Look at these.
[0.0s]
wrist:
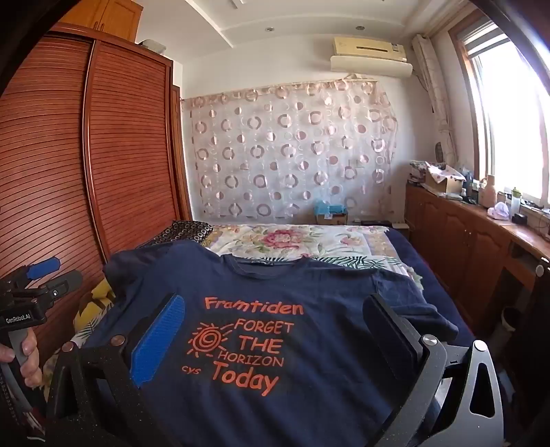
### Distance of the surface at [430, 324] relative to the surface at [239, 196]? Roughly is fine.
approximately 2160mm

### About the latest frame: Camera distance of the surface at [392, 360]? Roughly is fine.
approximately 70mm

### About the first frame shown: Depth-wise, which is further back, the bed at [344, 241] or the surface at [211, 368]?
the bed at [344, 241]

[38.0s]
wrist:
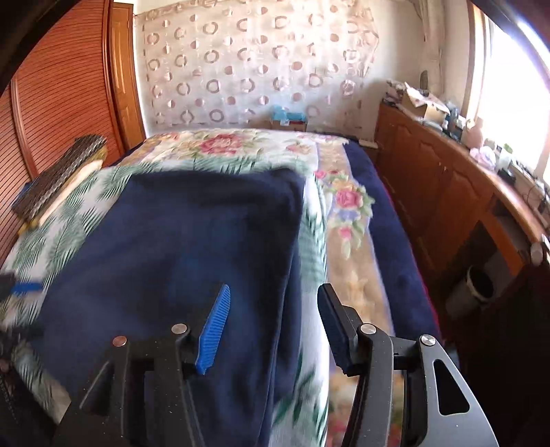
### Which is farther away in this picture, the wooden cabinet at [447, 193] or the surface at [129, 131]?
the surface at [129, 131]

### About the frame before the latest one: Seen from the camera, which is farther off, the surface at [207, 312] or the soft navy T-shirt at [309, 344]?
the surface at [207, 312]

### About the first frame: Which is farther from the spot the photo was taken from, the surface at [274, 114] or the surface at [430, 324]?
the surface at [274, 114]

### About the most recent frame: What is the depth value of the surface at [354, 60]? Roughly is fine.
approximately 1260mm

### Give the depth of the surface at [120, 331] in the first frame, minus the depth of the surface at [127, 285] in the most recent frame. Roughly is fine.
124mm

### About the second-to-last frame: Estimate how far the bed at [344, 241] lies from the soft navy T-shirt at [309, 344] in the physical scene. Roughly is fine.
approximately 1067mm

